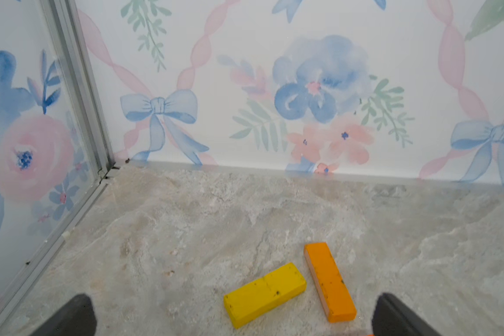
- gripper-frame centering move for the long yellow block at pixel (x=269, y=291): Right 36 millimeters, down 196 millimeters.
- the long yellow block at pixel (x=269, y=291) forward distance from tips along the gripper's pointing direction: 153 millimeters.
